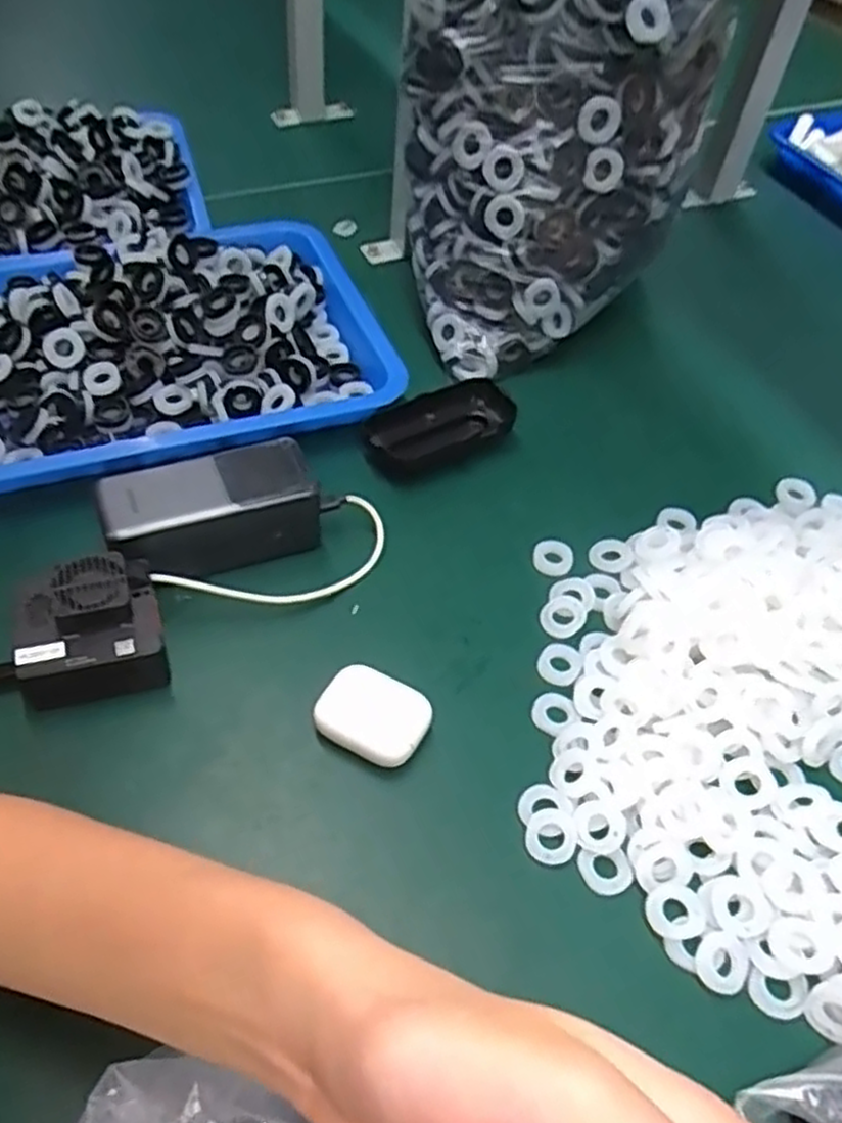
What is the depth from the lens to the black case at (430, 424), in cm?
55.8
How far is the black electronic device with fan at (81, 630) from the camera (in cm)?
43.2
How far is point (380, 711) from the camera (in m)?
0.410
